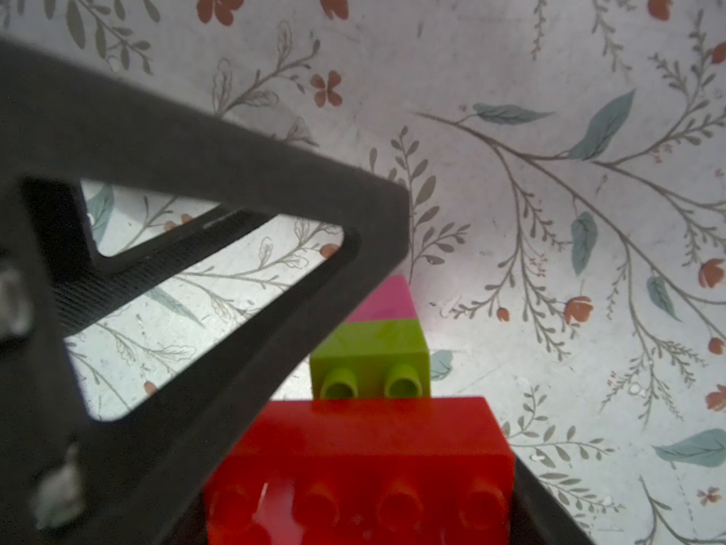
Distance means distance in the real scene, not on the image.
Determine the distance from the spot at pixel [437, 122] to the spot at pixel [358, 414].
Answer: About 4.0 in
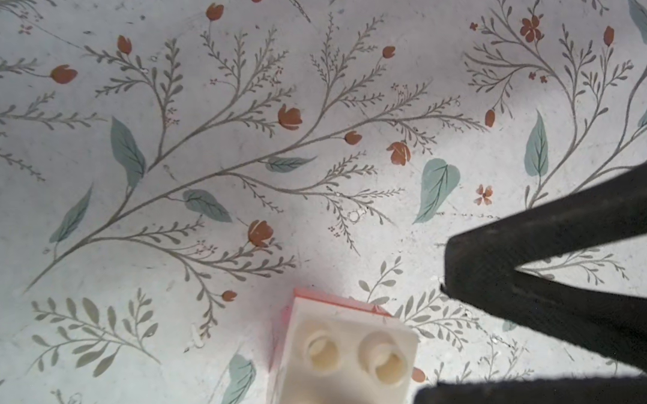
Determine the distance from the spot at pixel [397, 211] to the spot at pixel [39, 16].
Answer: About 7.0 in
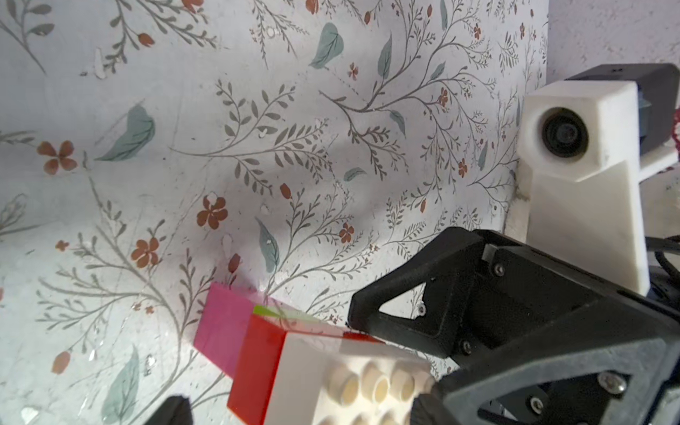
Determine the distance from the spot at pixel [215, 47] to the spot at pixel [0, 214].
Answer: About 4.3 in
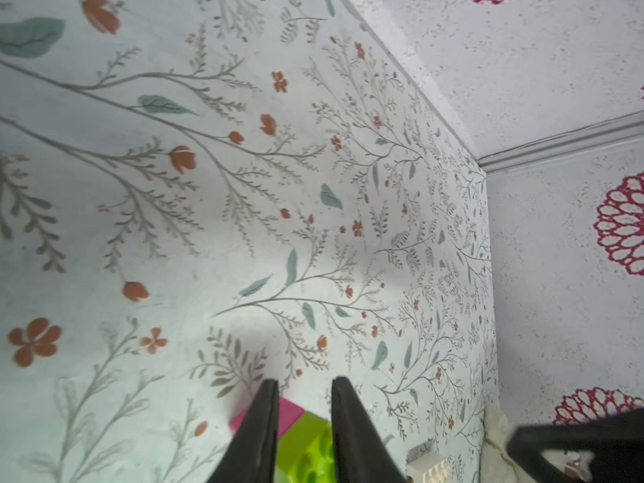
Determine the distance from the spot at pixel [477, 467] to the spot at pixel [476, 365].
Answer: About 5.8 in
